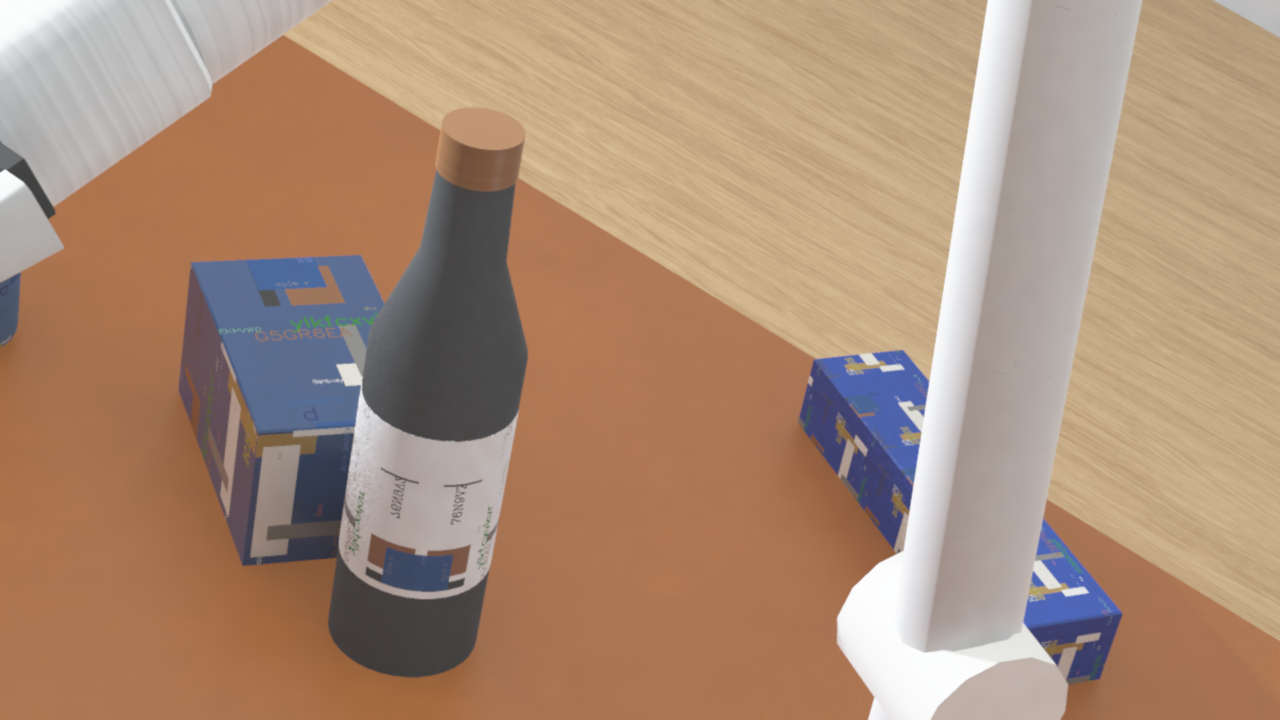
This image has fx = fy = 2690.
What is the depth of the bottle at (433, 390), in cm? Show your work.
Real size ≈ 5.9 cm
Edges: (362, 380), (519, 403)
Size in the image = √((519 − 362)² + (403 − 380)²) = 159 px
Distance from the camera = focal length × real size / size in the image = 2690 × 5.9 / 159 = 99.8 cm
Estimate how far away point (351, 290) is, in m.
1.152
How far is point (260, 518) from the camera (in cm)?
108.2
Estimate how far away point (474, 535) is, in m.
1.027
